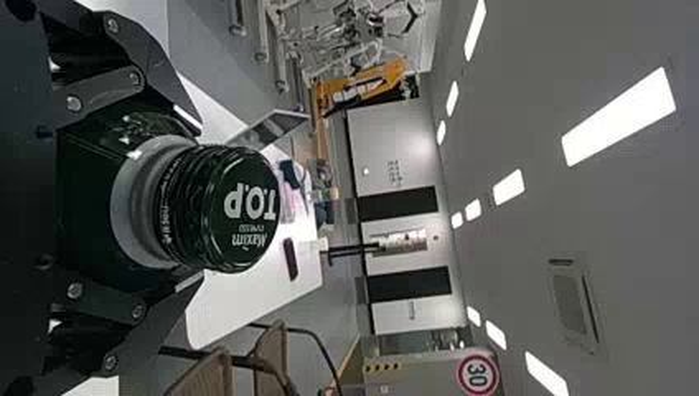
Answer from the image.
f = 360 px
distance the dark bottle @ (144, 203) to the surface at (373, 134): 8.06 m
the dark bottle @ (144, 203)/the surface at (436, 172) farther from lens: the surface at (436, 172)
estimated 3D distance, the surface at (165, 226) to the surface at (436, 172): 8.17 m
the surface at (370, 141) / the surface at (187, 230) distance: 8.02 m
